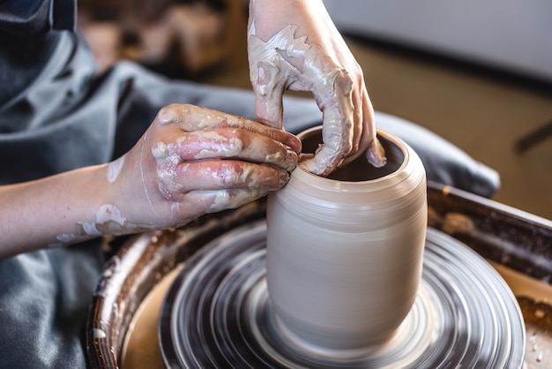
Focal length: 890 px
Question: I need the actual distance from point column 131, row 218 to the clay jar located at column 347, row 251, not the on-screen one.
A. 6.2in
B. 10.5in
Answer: A

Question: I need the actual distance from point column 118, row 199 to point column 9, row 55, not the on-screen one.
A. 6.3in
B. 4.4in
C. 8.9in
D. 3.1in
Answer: C

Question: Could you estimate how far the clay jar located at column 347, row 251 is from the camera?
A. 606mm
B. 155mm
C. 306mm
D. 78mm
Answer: A

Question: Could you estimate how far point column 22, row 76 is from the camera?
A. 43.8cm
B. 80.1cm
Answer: B

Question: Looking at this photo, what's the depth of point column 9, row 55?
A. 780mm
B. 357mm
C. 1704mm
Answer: A

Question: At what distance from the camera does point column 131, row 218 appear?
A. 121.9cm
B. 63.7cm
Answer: B

